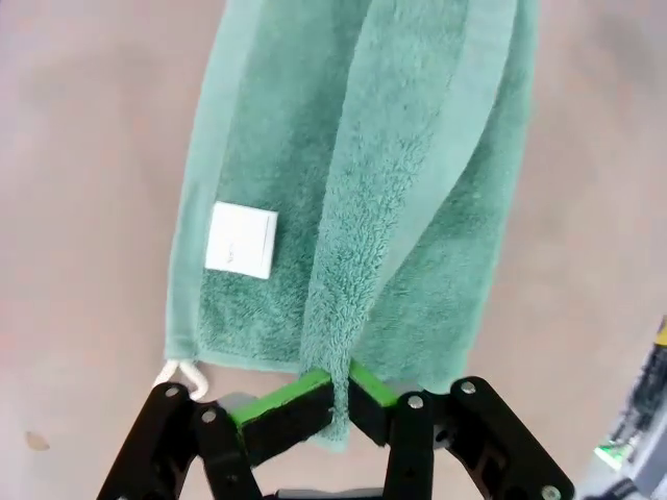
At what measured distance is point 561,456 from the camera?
0.276 meters

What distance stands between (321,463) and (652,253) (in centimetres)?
31.9

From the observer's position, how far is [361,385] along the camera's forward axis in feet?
0.408

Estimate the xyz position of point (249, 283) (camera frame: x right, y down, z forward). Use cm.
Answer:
(-4.0, 1.3, 18.2)

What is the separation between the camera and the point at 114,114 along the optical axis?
152mm

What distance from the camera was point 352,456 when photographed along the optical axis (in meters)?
0.221

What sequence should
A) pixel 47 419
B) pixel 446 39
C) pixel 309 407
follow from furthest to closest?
1. pixel 47 419
2. pixel 446 39
3. pixel 309 407

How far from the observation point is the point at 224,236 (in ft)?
0.576

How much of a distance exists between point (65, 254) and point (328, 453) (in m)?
0.193

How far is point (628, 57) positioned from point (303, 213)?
28.5 centimetres

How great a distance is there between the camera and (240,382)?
19.4cm

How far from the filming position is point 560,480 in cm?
6.8

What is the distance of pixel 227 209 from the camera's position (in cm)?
17.3

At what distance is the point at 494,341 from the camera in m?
0.222

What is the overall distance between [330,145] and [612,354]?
11.57 inches

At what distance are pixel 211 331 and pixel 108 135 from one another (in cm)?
11.1

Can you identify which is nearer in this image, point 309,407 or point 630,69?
point 309,407

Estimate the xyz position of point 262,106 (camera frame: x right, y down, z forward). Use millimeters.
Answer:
(-33, -70, 166)

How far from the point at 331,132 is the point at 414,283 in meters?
0.086

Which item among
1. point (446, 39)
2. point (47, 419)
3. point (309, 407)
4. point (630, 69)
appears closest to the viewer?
point (309, 407)

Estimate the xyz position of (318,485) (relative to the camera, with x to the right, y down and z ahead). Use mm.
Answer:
(-9, 154, 222)

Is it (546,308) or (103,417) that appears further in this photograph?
(546,308)
